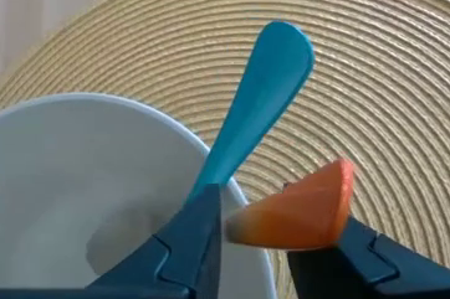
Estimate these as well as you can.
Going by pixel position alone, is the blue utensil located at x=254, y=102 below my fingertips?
Nope.
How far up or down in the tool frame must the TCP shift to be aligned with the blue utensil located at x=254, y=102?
2.4 cm up.
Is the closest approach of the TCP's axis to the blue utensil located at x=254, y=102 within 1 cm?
Nope.
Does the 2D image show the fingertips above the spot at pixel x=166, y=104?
Nope.
